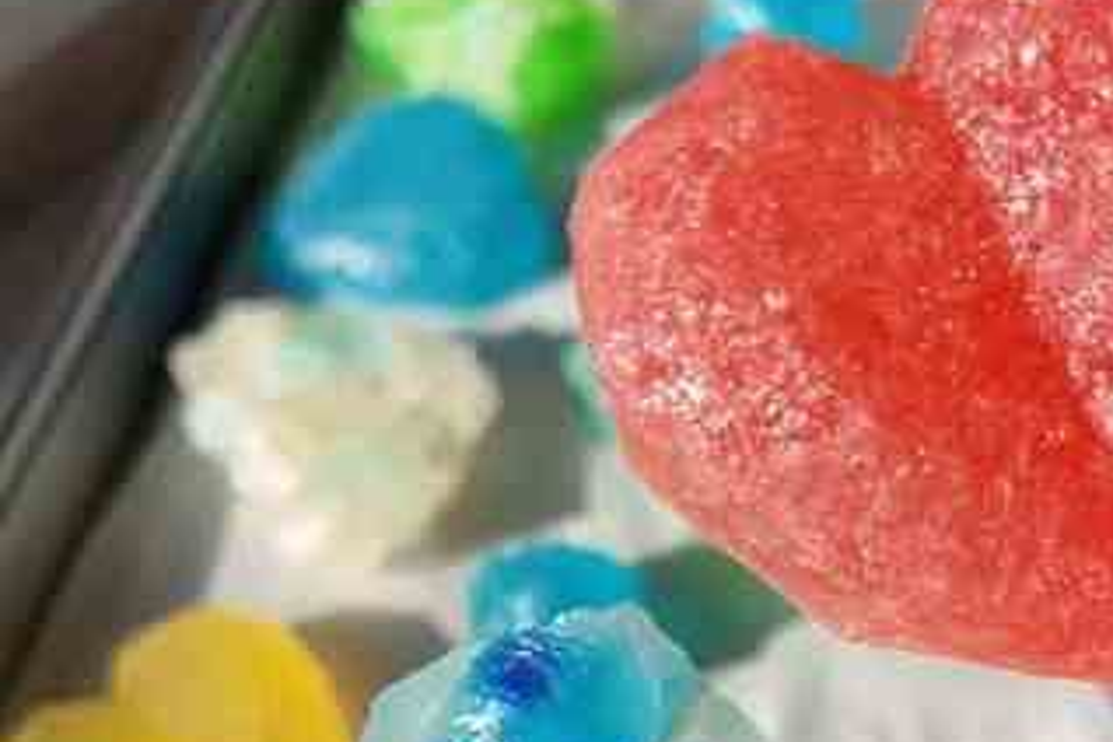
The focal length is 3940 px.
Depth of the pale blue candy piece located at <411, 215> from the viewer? 725 mm
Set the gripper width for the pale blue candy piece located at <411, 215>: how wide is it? 52 mm
